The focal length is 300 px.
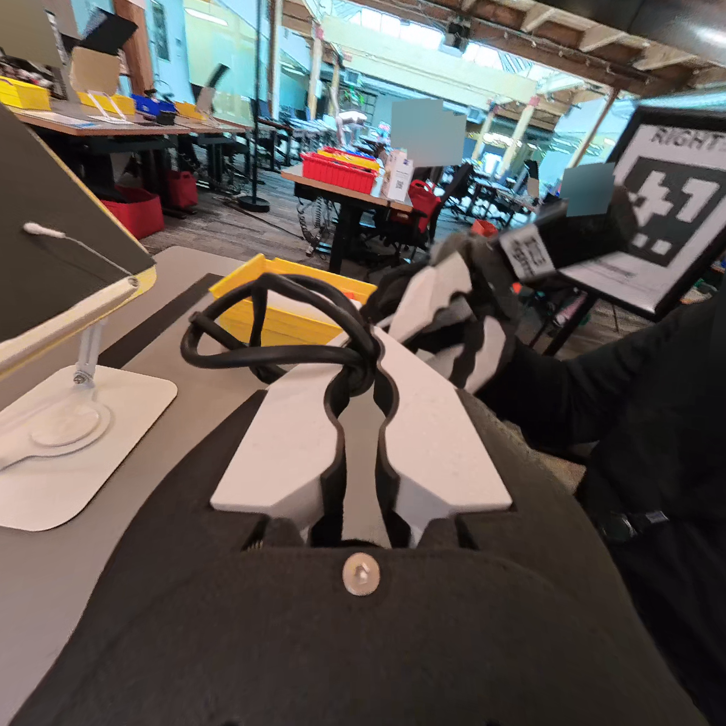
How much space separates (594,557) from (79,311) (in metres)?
0.41

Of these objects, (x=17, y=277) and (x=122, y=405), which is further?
(x=122, y=405)

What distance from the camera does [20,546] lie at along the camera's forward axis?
289 mm

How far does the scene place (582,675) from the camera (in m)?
0.04

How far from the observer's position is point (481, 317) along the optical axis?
0.21 metres

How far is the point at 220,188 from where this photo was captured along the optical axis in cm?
354.3

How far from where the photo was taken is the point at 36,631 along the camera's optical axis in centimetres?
25.2

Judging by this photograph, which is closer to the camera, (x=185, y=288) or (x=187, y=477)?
(x=187, y=477)

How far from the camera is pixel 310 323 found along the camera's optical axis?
1.733ft

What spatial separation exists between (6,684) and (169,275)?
69.6 cm

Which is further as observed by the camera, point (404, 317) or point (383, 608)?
point (404, 317)

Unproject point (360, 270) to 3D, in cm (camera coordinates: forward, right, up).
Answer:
(287.4, -2.0, 87.6)

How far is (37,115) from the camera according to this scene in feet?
5.33

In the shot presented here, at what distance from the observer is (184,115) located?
3.07m

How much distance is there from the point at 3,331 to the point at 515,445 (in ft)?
1.26

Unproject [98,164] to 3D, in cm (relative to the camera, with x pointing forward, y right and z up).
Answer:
(220.2, -191.2, 143.6)

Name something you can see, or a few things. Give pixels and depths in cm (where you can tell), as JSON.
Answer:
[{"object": "coiled black cable", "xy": [275, 351]}, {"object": "grey table", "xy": [168, 346], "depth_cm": 53.9}, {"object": "yellow bin", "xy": [283, 326], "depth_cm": 54.5}, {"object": "tilted black board", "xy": [47, 236], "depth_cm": 31.3}]

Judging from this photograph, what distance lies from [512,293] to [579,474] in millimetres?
1664
